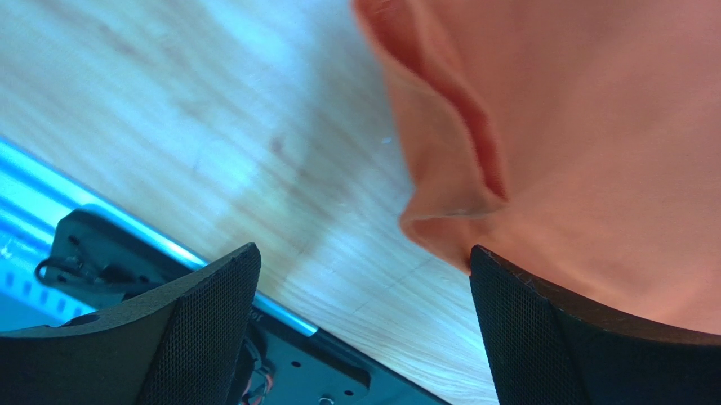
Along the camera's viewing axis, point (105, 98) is 155 mm out.
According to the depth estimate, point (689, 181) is 137 mm from the camera.
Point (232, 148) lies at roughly 160 mm from the camera.
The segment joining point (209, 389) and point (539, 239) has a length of 140 mm.
